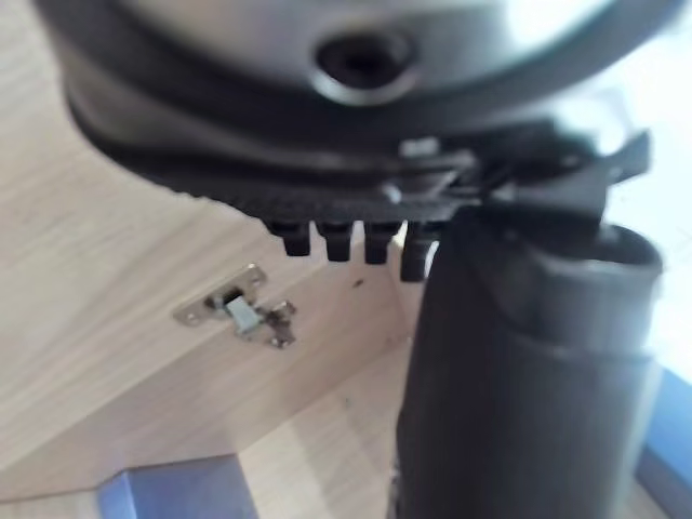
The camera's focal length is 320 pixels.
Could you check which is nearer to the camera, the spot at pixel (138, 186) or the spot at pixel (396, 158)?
the spot at pixel (396, 158)

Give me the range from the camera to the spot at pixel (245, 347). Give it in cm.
23.5 cm

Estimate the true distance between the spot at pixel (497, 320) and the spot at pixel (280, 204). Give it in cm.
4.6 cm

